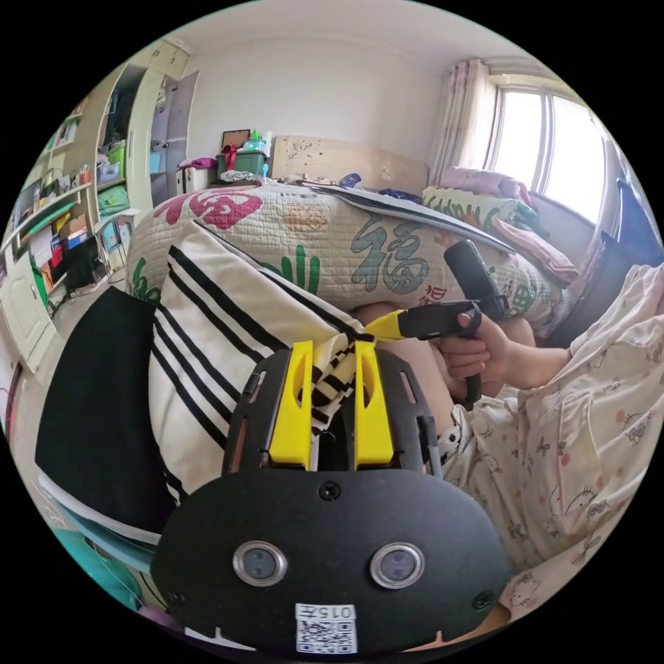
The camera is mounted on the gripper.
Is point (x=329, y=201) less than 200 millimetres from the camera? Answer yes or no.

No

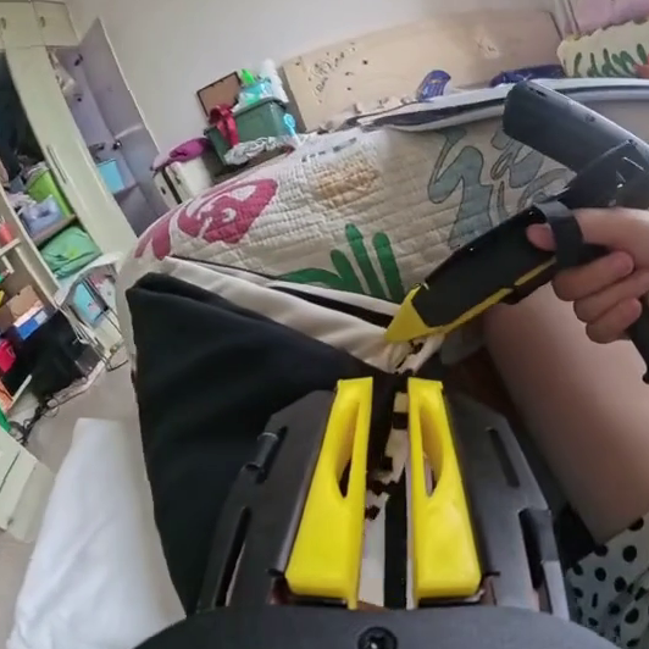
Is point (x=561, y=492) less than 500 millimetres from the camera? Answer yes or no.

Yes

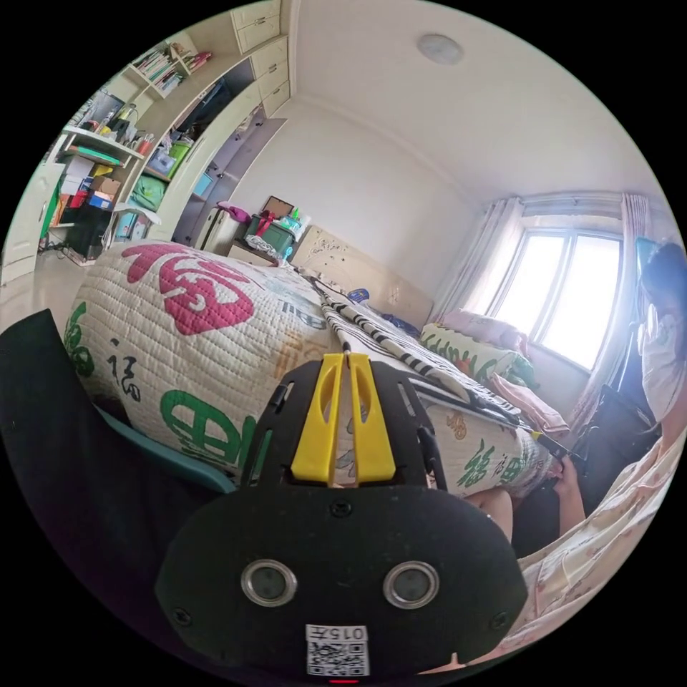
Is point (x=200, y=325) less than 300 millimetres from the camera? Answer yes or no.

Yes

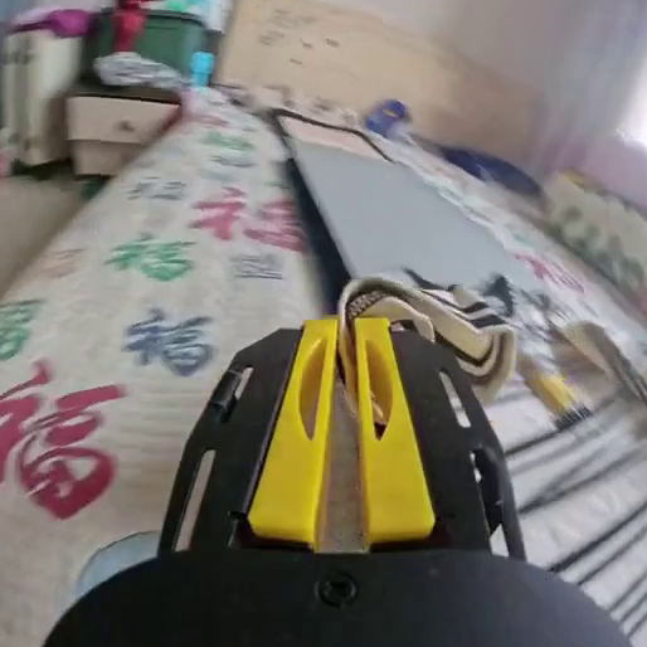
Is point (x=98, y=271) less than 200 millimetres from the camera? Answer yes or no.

No

